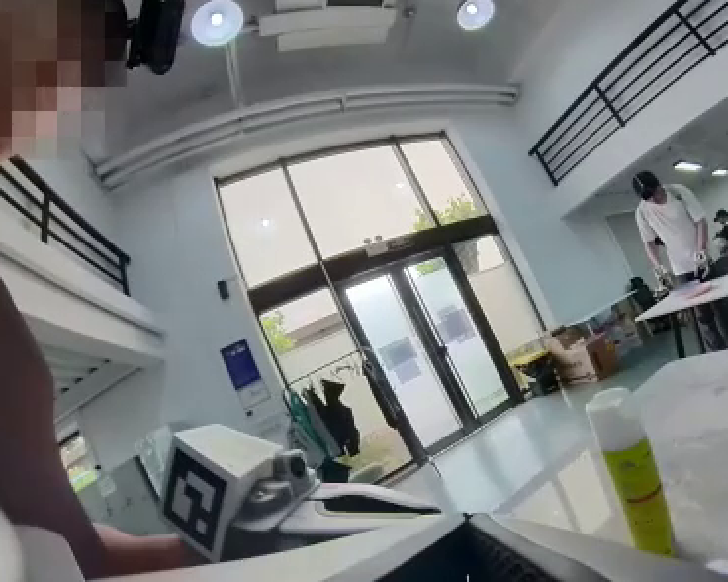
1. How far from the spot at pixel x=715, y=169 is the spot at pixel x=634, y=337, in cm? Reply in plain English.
The actual distance between the spot at pixel x=634, y=337 and the spot at pixel x=715, y=169 is close to 455.9 cm.
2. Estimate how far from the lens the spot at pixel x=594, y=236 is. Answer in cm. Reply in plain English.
The range from the camera to the spot at pixel x=594, y=236 is 422.0 cm.
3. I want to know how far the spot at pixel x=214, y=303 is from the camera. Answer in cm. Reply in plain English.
From the viewpoint of this photo, the spot at pixel x=214, y=303 is 336.4 cm away.
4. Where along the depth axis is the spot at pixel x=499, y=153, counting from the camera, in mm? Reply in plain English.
The distance from the camera to the spot at pixel x=499, y=153 is 4569 mm.
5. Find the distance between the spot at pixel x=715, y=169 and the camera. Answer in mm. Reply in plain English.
In this image, the depth of the spot at pixel x=715, y=169 is roughly 3354 mm.
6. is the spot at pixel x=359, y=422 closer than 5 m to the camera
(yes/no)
yes
